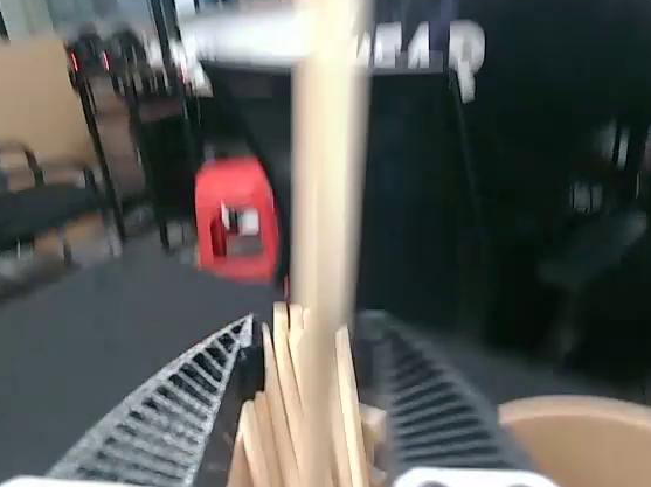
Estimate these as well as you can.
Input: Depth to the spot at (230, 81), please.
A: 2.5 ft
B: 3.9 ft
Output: A
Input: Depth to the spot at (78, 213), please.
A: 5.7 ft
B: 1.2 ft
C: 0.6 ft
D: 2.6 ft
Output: A
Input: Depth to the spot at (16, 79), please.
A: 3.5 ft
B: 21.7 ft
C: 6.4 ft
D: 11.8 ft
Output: C
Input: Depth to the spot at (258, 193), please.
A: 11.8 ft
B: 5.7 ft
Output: B
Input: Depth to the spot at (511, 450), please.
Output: 0.3 ft
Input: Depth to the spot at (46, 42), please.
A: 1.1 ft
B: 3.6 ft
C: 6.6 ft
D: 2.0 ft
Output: C
